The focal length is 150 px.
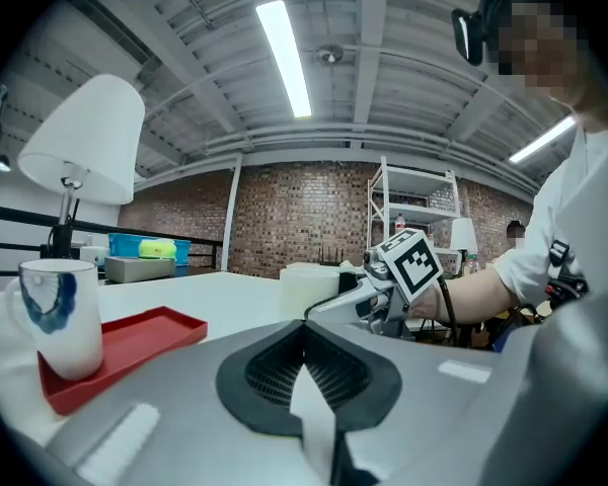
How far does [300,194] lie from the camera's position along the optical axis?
2311 millimetres

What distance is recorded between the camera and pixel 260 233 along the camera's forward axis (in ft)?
7.76

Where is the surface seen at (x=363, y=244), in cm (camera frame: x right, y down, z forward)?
(84.1, 2.1, 208.6)

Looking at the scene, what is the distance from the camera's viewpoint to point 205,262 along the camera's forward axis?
7.959 feet

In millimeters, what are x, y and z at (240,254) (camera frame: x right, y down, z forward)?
(-1038, 191, 2388)

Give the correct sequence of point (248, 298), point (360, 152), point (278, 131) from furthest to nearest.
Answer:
point (360, 152) > point (278, 131) > point (248, 298)

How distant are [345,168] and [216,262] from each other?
264.8cm

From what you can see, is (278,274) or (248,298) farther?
(278,274)

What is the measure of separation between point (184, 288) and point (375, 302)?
46.8cm

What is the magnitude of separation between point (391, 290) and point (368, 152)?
2755 millimetres

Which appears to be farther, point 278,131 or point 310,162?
point 310,162

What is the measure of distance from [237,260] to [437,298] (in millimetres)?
2565

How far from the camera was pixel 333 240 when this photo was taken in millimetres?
2165

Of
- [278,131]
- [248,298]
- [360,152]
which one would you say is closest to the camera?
[248,298]

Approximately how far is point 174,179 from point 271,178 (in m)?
2.57

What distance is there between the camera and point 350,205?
217.0cm

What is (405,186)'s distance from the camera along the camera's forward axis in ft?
5.92

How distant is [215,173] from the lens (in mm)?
2627

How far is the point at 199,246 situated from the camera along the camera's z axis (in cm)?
249.7

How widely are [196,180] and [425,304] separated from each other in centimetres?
379.5

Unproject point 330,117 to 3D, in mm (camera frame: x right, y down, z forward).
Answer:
(421, -1951, 1973)

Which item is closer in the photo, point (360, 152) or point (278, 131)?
point (278, 131)

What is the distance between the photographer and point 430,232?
192.8 centimetres
